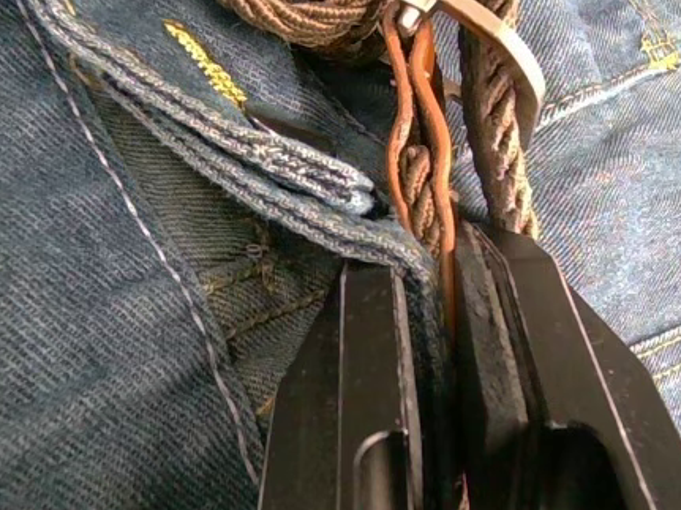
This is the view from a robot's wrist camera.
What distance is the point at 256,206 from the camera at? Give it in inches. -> Close to 3.4 in.
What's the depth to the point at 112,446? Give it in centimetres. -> I'd say 8.7 cm.
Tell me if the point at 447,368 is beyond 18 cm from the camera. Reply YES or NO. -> NO
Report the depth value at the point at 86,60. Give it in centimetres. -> About 9.5 cm.
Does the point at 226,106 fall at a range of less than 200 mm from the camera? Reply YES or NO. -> YES
